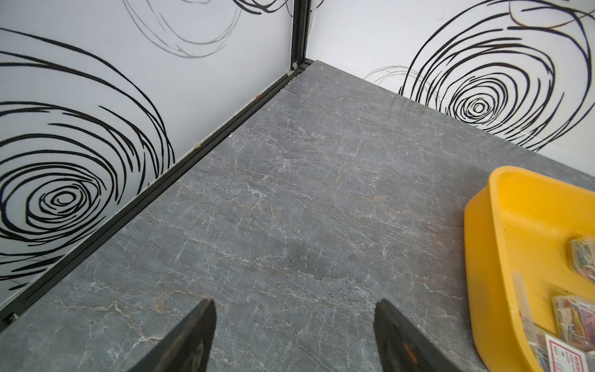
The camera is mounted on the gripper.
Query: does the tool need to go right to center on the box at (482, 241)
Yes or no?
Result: Yes
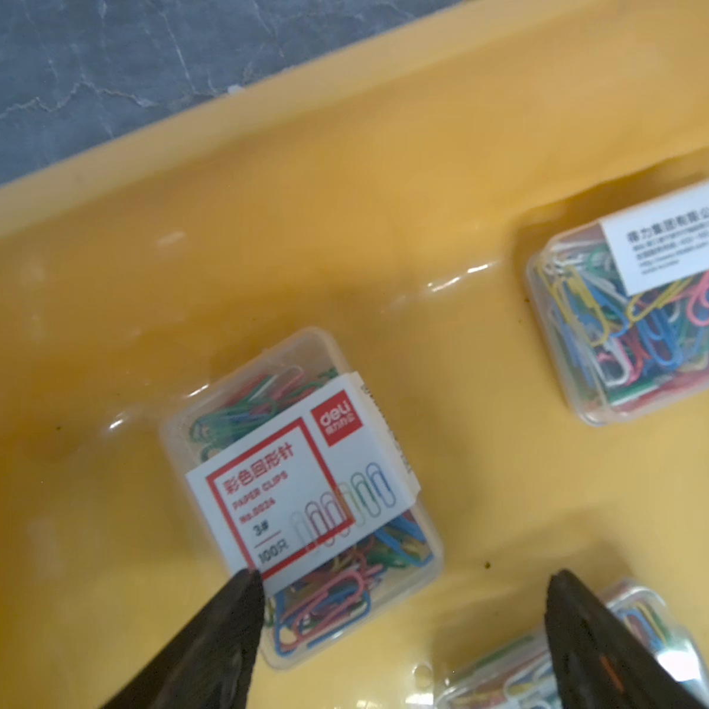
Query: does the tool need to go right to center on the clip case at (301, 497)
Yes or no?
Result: No
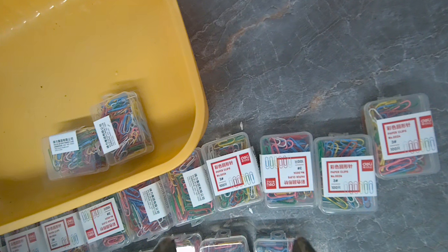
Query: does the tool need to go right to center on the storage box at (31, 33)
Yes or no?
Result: No
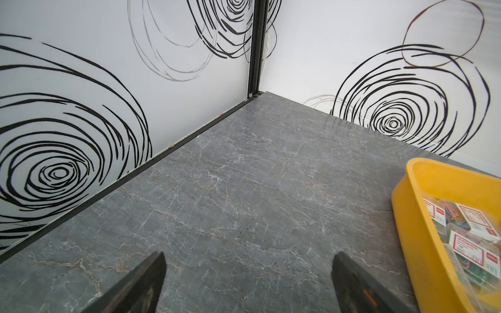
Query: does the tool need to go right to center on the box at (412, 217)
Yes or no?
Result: Yes
